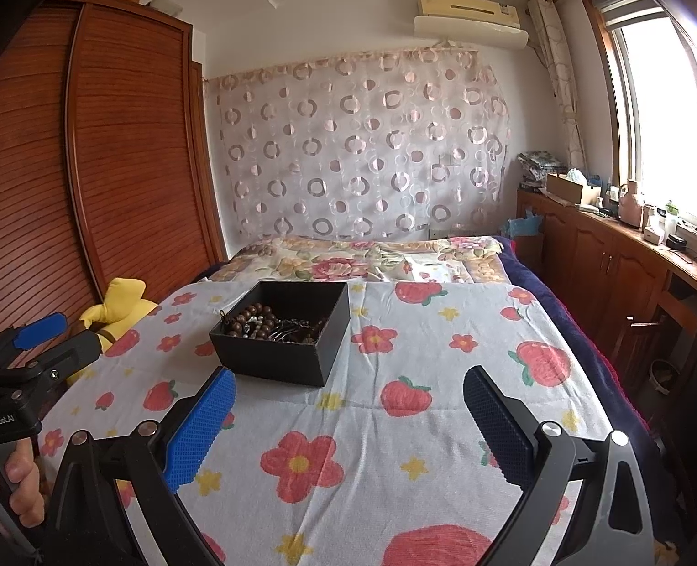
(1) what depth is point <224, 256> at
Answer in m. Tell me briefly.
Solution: I'd estimate 2.38 m.
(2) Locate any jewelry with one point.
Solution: <271, 326>
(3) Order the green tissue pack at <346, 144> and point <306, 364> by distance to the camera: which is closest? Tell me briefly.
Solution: I don't see the green tissue pack anywhere in the frame.
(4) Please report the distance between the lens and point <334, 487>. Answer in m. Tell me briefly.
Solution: About 0.17 m.
